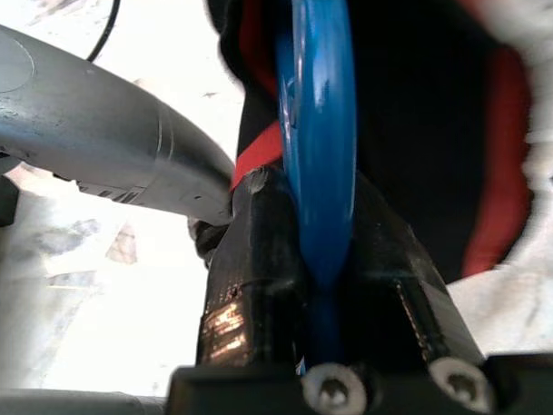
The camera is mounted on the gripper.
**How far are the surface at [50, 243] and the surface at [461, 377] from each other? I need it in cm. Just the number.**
105.4

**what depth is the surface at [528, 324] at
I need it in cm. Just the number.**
65.6

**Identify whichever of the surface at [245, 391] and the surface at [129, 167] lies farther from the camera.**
surface at [129, 167]

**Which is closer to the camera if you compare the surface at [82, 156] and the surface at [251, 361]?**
surface at [251, 361]

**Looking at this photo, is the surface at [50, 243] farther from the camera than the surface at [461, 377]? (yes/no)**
Yes

